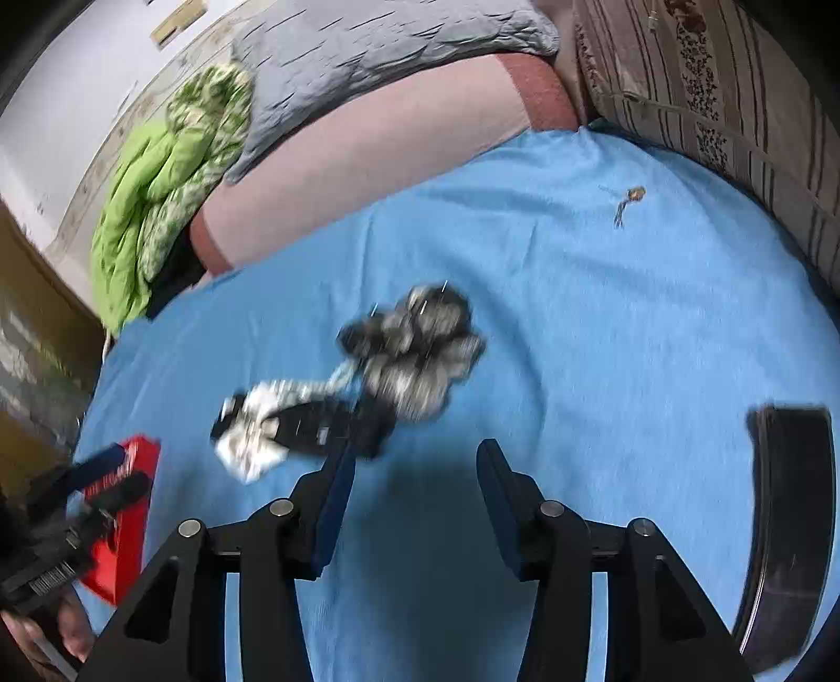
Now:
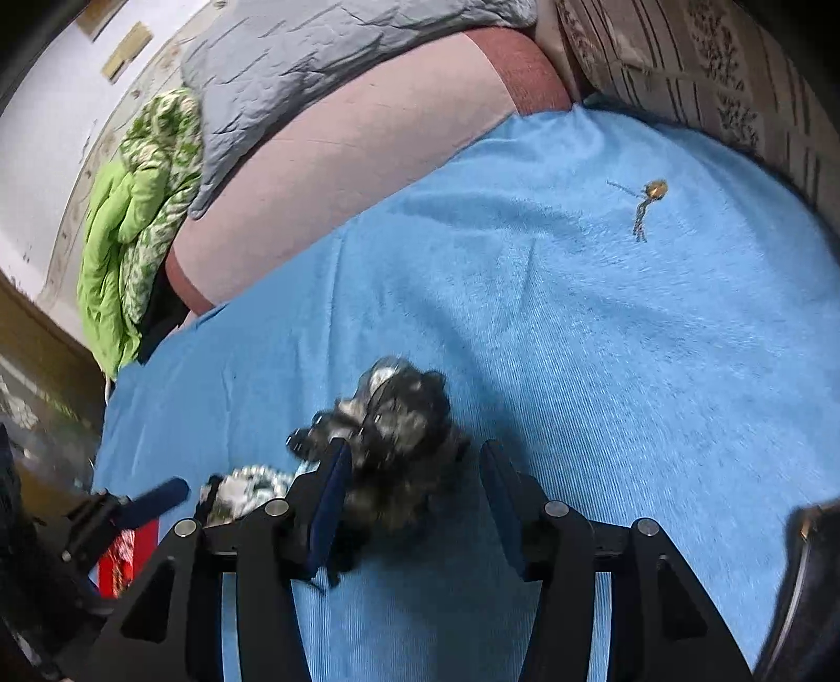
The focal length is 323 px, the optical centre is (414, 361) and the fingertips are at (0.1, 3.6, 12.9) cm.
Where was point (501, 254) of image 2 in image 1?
[511, 228]
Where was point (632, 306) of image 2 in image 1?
[610, 266]
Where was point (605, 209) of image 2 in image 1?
[595, 204]
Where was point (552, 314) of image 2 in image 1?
[549, 268]
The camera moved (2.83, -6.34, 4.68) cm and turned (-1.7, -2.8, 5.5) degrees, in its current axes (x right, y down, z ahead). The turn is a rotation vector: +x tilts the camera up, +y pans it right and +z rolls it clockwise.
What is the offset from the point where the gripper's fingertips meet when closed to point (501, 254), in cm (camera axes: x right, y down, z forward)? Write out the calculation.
In image 1: (511, 228)
Lens distortion: too large to triangulate
Depth by eye: about 22.4 cm
Right of the camera: about 6.5 cm
Down from the camera: about -8.0 cm
From the fingertips = (right, down, depth) - fingertips = (6.5, -8.0, 22.4) - (0.1, 3.6, 12.9) = (6.4, -11.6, 9.5) cm
Is that point where the fingertips would close? no
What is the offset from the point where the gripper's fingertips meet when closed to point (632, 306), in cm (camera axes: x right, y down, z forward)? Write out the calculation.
In image 1: (610, 266)
Lens distortion: too large to triangulate
Depth by eye: about 15.4 cm
Right of the camera: about 12.6 cm
Down from the camera: about -3.2 cm
From the fingertips = (right, down, depth) - fingertips = (12.6, -3.2, 15.4) - (0.1, 3.6, 12.9) = (12.5, -6.8, 2.5) cm
Is that point where the fingertips would close? no
